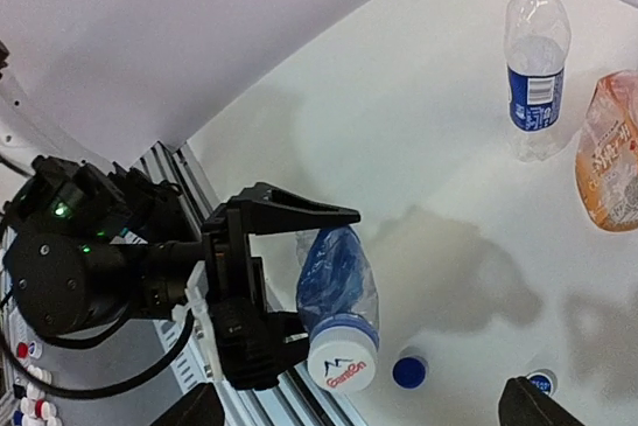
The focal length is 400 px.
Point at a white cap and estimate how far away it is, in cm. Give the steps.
Position in the image: (343, 357)
Opposite edges: (308, 359), (376, 359)
Size in the image = 376 - 308 = 68 px
Physical size ~ 2.9 cm
Depth = focal length * physical size / size in the image = 400 * 2.9 / 68 = 17.1 cm
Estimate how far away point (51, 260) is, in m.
0.168
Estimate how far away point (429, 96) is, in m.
0.522
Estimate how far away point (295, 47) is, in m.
0.743
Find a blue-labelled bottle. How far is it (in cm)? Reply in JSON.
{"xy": [337, 295], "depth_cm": 21.3}
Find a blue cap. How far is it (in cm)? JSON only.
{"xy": [409, 369], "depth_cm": 35.5}
